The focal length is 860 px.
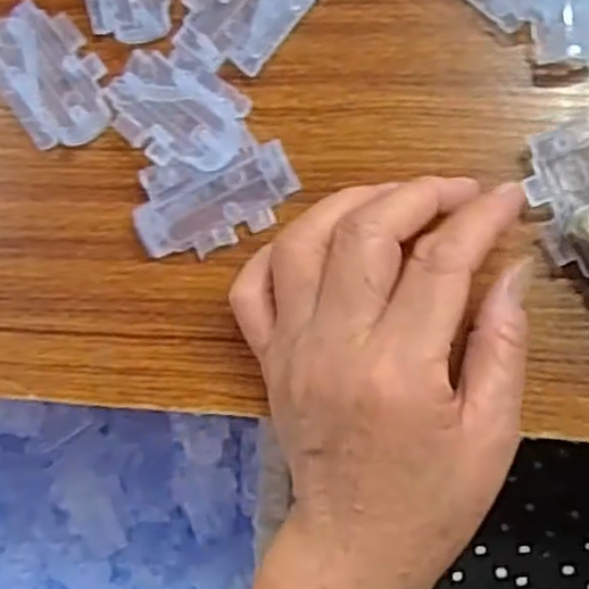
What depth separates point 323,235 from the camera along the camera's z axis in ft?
1.003

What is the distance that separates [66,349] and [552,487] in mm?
279

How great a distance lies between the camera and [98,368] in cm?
37.5

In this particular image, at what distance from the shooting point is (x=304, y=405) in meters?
0.306

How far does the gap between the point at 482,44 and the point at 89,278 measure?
0.639ft

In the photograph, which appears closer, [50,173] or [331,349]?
[331,349]

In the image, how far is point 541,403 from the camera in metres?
0.335

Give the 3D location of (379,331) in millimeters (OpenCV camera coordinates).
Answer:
(29, 12, 292)

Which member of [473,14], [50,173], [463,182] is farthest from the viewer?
[50,173]

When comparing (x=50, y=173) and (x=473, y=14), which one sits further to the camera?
(x=50, y=173)

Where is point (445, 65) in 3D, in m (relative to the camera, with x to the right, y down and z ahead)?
(0.063, -0.096, 0.352)

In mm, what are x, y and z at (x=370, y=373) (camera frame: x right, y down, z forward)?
(25, 26, 284)

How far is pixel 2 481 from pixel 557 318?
547mm

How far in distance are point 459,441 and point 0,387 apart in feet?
0.668

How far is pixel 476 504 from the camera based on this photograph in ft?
0.999

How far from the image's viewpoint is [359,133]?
14.14 inches

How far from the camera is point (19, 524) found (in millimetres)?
723

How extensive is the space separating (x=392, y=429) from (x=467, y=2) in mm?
181

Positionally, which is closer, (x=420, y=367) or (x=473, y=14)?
(x=420, y=367)

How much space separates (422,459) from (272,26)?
19.2cm

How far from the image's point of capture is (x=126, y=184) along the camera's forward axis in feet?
1.252

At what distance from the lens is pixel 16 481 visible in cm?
73.5

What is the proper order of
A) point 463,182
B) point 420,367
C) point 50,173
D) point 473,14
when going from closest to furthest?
point 420,367
point 463,182
point 473,14
point 50,173
